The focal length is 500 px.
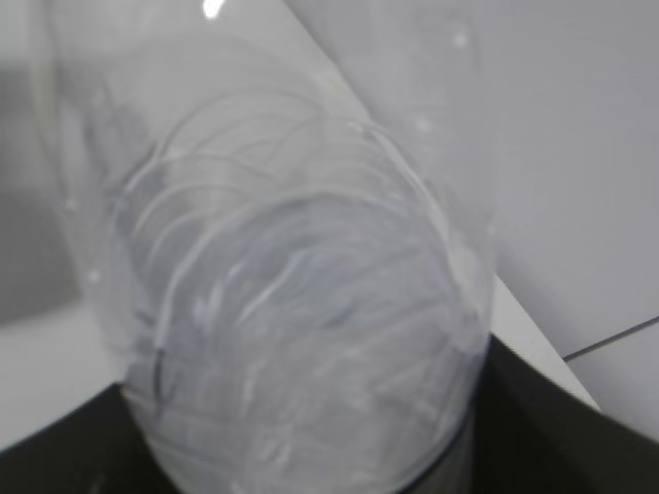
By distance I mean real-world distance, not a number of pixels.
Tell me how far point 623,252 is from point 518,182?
79 millimetres

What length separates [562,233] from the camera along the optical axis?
34.7 cm

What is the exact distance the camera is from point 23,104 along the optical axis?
0.898 ft

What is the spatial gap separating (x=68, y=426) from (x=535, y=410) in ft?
0.228

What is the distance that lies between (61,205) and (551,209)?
0.981 feet

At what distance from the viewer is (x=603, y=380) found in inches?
14.23

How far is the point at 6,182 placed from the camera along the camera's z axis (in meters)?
0.246

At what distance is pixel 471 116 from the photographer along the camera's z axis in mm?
358

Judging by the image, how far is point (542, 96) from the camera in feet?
1.076

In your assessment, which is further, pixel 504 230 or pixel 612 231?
pixel 504 230

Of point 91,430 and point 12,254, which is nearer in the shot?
point 91,430

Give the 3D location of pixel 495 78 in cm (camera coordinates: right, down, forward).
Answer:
(11.1, -10.2, 34.5)

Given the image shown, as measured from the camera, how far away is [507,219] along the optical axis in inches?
14.66

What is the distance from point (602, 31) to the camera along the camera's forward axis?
29.2 cm

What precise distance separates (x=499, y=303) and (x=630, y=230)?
97 mm

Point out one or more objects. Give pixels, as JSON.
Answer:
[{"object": "bottle", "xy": [299, 309]}]

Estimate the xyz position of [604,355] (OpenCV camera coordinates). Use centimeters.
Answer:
(19.0, 8.9, 35.4)
